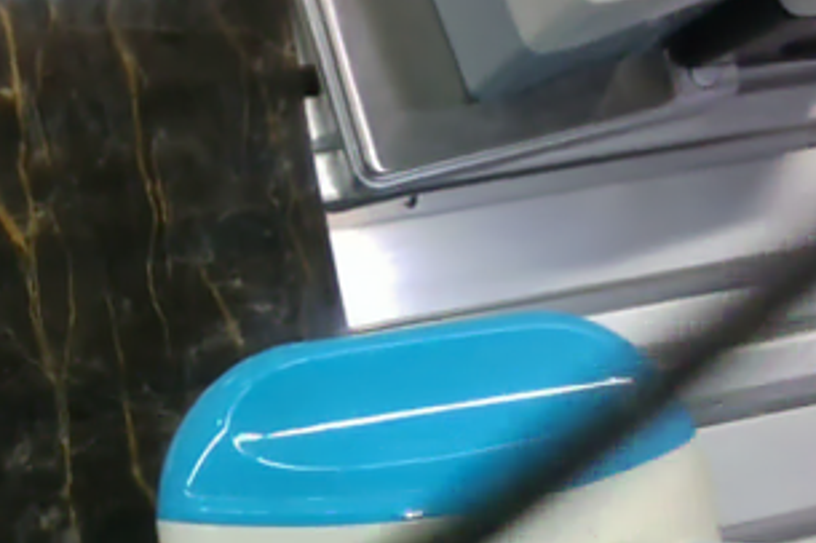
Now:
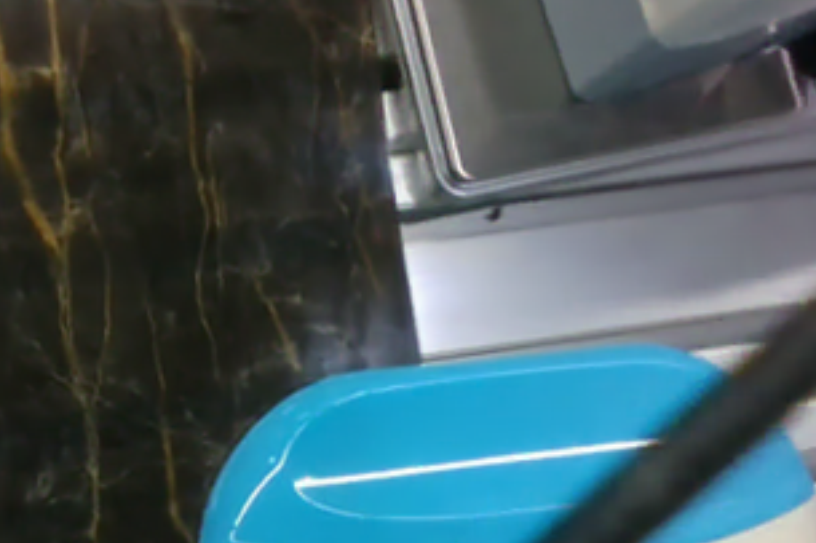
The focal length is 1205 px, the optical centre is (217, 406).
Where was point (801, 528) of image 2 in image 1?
[680, 464]
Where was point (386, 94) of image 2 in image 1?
[308, 100]
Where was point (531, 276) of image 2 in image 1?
[443, 255]
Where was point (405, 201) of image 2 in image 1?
[329, 193]
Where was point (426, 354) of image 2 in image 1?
[353, 327]
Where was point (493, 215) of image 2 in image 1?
[410, 202]
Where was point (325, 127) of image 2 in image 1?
[255, 131]
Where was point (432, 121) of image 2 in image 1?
[347, 122]
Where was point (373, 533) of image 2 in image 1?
[306, 482]
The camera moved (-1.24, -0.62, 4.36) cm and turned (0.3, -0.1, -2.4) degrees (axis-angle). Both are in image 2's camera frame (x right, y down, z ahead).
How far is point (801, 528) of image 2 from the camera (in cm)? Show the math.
In image 1: (680, 464)
Lens distortion: small
With the camera's turn undone = (680, 464) rotated by (-0.3, 0.1, 2.4) degrees = (680, 490)
Shift in x = 680 - 801 = -121 px
Pixels from centre = 680 - 217 = 463 px
Depth = (focal length * move right - pixels from centre * move ahead) / shift = (1205 * (-1.24) - 463 * 4.36) / (-121) = (-1494.2 - 2018.68) / (-121) = -3512.88 / (-121) = 29.0 cm
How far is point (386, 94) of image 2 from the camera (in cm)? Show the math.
In image 1: (308, 100)
Lens distortion: small
With the camera's turn undone = (308, 100) rotated by (-0.3, 0.1, 2.4) degrees = (323, 111)
Shift in x = 323 - 386 = -63 px
Pixels from centre = 323 - 217 = 106 px
Depth = (focal length * move right - pixels from centre * move ahead) / shift = (1205 * (-1.24) - 106 * 4.36) / (-63) = (-1494.2 - 462.16) / (-63) = -1956.36 / (-63) = 31.1 cm
